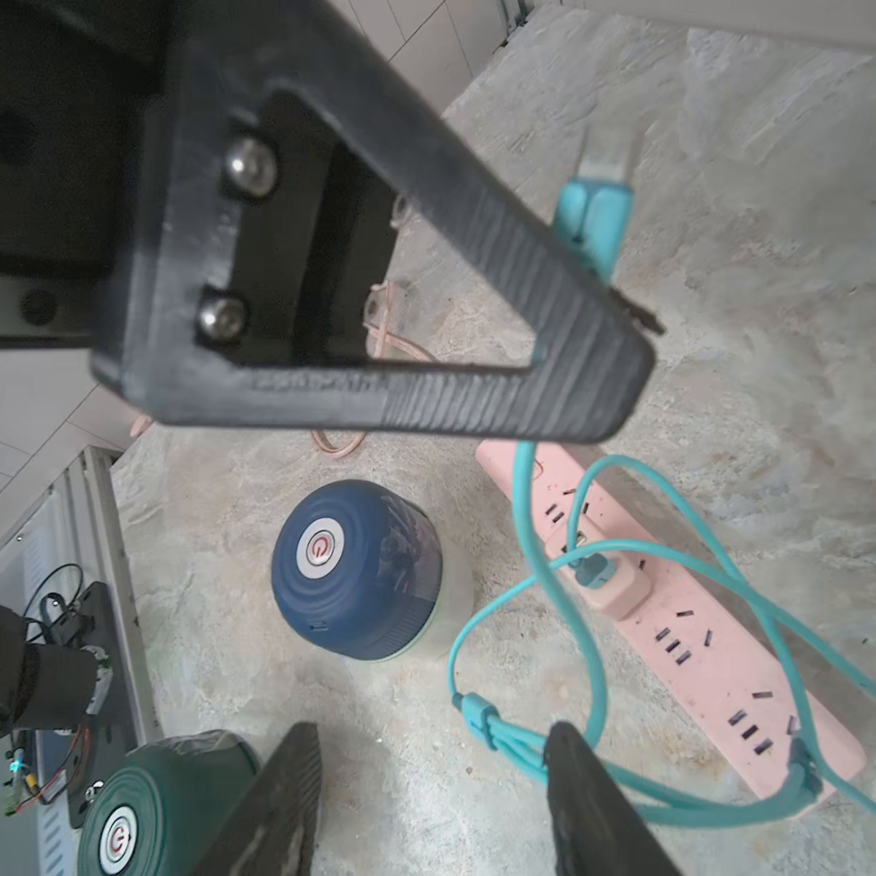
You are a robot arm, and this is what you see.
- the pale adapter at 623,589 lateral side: Right.
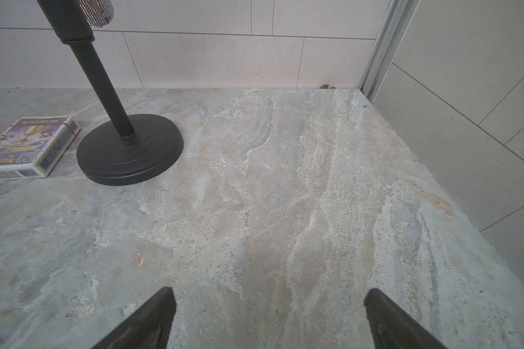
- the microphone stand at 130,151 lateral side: Left.
